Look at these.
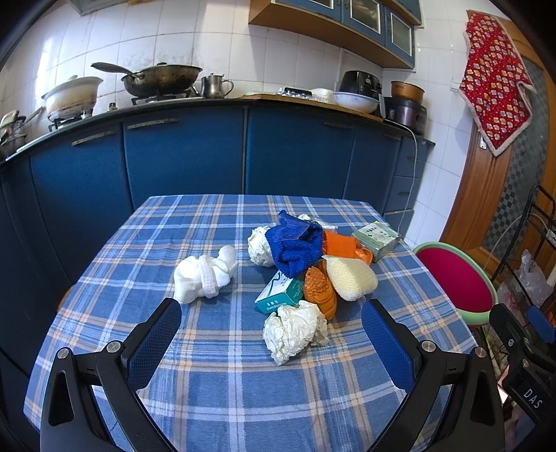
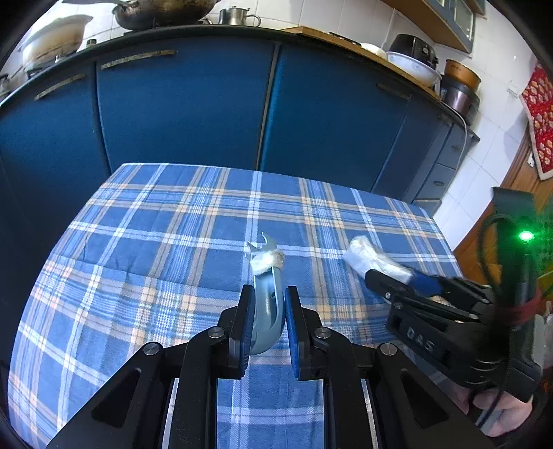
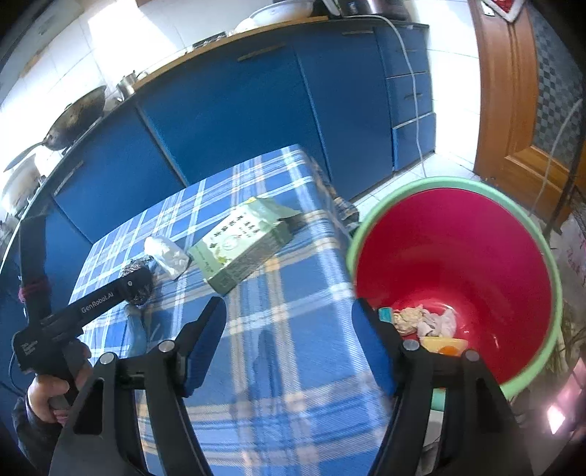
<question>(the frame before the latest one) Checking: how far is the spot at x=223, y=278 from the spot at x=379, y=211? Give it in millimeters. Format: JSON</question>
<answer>{"value_mm": 239}</answer>
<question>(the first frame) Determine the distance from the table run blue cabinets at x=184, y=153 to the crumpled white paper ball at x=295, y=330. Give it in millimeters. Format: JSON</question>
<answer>{"value_mm": 583}</answer>
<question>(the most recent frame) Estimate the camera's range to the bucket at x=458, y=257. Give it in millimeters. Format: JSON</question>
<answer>{"value_mm": 264}</answer>
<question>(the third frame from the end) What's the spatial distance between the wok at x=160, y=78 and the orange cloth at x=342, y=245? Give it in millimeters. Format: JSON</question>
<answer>{"value_mm": 765}</answer>
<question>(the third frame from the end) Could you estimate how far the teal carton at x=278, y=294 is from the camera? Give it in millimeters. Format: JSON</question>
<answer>{"value_mm": 195}</answer>
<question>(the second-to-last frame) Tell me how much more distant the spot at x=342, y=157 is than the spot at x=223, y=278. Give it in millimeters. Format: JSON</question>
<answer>{"value_mm": 403}</answer>
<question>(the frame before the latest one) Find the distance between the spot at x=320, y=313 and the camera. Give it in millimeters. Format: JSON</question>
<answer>{"value_mm": 169}</answer>
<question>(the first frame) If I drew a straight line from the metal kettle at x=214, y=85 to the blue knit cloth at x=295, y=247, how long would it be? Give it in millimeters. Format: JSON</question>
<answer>{"value_mm": 944}</answer>
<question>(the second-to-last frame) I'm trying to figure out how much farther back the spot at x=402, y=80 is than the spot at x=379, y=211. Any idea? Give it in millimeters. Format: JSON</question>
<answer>{"value_mm": 116}</answer>
